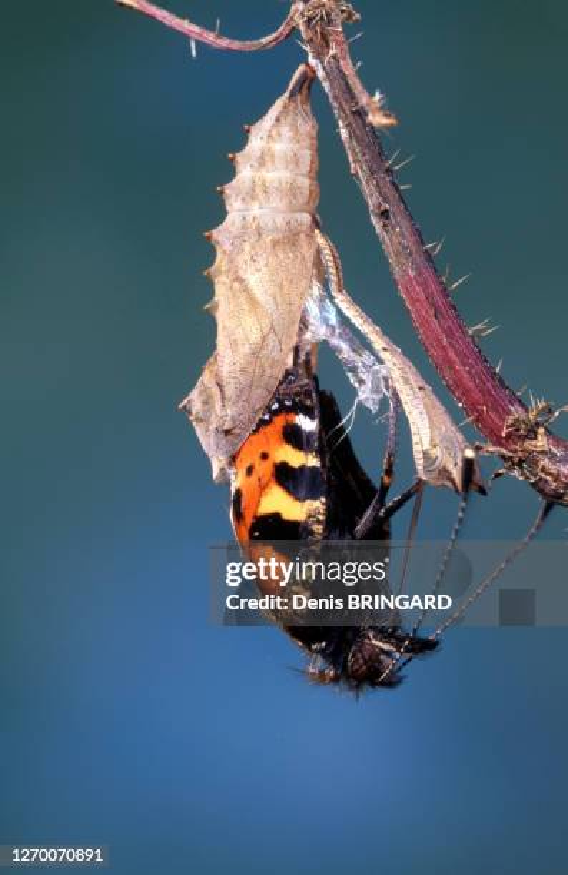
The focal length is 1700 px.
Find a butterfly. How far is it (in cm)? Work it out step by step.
Pixel: (316, 511)
Edges: (285, 373), (368, 685)
Apparent size = sqrt((368 - 285)^2 + (685 - 373)^2) = 323 px
True size: about 1.6 cm
Depth = focal length * true size / apparent size = 1700 * 1.6 / 323 = 8.4 cm
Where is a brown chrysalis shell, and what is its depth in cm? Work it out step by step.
Pixel: (261, 273)
Edges: (218, 479), (304, 65)
Apparent size = sqrt((304 - 218)^2 + (479 - 65)^2) = 423 px
True size: about 2.1 cm
Depth = focal length * true size / apparent size = 1700 * 2.1 / 423 = 8.4 cm
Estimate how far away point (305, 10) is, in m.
0.078
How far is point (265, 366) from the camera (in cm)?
8.5
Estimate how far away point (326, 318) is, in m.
0.084
